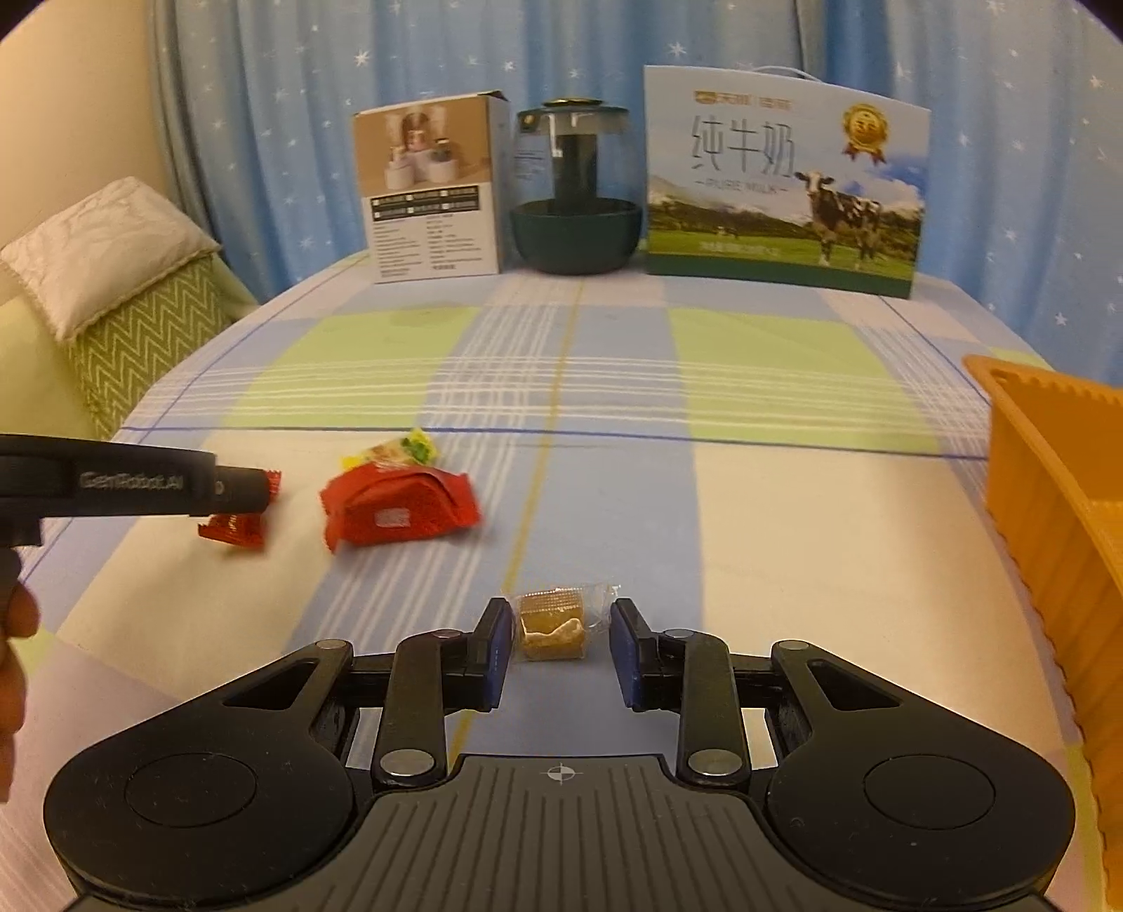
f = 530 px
Does the red snack @ (372, 504) surpass 0.01 meters in width? Reply YES or NO.
YES
The red snack @ (372, 504) — depth in m? Reply in plain English.
The depth is 0.198 meters.
Estimate the real-world distance between the green zigzag cushion @ (118, 356) and the red snack @ (372, 504). Use m. Reply in plain English.
About 1.021 meters.
